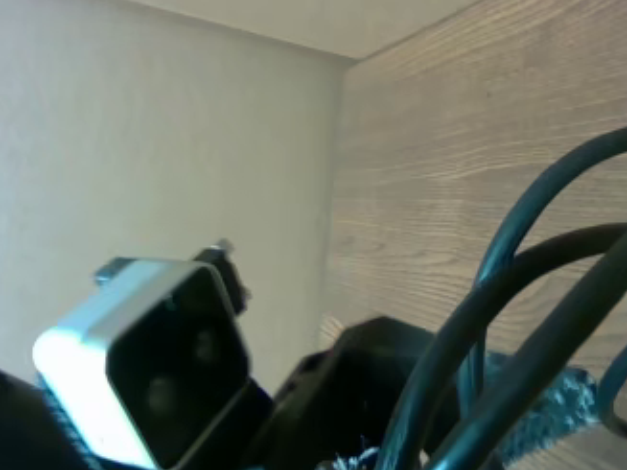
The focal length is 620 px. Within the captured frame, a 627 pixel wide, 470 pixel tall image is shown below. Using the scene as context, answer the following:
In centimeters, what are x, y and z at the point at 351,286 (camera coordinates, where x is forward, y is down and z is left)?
(86.5, 7.2, -5.5)

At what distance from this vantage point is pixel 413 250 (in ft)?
2.29

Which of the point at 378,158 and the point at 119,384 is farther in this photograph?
the point at 378,158

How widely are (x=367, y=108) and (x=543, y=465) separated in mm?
555

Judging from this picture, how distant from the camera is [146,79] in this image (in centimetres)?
89.5

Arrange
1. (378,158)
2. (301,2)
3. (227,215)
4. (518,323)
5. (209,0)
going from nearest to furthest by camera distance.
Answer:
1. (518,323)
2. (301,2)
3. (209,0)
4. (378,158)
5. (227,215)

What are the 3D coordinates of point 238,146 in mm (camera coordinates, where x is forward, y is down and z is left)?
(939, -128, 106)

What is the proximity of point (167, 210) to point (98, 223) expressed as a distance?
92 mm

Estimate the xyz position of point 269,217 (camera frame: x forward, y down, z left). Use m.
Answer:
(0.962, -0.025, 0.064)

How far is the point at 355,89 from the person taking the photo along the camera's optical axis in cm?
91.9

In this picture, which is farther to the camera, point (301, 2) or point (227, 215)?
point (227, 215)

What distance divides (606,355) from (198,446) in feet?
1.08

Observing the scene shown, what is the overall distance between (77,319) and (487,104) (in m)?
0.50

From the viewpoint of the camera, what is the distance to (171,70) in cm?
90.2

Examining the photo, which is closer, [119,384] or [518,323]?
[119,384]

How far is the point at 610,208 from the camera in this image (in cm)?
41.4

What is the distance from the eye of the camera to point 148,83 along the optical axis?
89.6 centimetres

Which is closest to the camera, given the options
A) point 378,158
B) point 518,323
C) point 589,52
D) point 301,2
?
point 589,52

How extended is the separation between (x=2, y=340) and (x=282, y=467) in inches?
31.54

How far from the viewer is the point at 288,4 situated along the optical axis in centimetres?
72.5

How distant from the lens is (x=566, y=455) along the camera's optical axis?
43.3 centimetres

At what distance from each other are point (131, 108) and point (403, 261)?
1.445 ft

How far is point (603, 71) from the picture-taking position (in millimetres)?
435
